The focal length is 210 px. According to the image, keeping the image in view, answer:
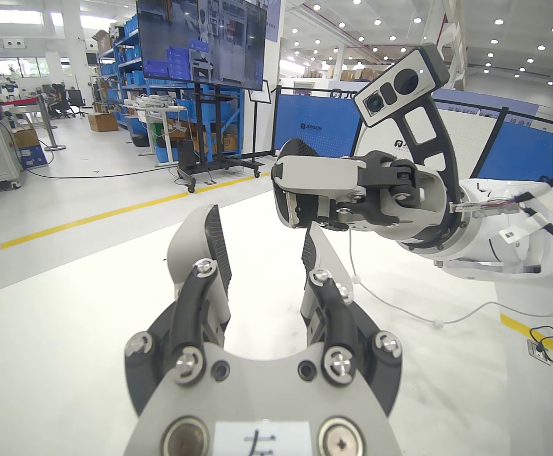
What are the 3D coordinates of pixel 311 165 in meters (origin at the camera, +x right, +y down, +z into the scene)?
(0.031, -0.045, 0.148)

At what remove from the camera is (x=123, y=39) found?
3.441 meters

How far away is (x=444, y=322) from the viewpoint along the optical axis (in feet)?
0.998

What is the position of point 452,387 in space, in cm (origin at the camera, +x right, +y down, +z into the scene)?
(22.6, 19.6, 22.9)

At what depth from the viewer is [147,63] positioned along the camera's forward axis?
1.604 metres

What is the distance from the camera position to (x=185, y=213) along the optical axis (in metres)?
1.855

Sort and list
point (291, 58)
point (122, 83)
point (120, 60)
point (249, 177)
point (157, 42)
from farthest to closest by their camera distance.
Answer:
point (291, 58), point (122, 83), point (120, 60), point (249, 177), point (157, 42)

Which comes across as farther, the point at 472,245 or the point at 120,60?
the point at 120,60

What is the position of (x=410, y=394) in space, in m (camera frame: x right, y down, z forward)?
(0.163, 0.191, 0.221)

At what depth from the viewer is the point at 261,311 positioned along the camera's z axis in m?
0.292

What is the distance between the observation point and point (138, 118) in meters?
3.856

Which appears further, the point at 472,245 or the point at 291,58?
the point at 291,58

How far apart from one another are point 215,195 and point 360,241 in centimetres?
193.4

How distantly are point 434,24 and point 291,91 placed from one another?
4844 mm

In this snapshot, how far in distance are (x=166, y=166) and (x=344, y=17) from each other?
612.9 centimetres

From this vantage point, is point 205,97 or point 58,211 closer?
point 58,211

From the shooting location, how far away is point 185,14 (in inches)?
64.24

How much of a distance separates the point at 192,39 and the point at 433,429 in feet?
8.625

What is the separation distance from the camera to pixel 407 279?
380 millimetres

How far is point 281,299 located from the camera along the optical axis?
313mm

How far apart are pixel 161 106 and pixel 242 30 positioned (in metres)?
1.354

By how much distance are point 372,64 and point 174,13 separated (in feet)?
22.245

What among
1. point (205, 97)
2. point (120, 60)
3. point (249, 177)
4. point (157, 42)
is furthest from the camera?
point (120, 60)
